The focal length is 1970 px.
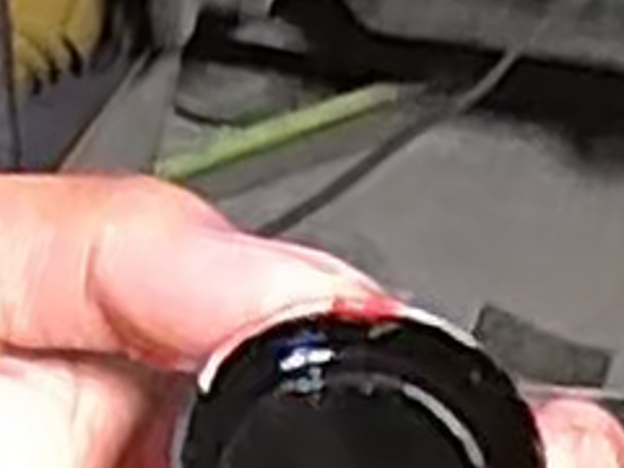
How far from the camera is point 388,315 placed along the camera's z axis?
0.723 ft

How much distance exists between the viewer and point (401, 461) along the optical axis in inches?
8.62

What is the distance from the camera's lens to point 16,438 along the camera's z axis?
0.244 metres

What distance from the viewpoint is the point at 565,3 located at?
778mm

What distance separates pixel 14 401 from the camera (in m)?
0.243

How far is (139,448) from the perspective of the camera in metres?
0.252
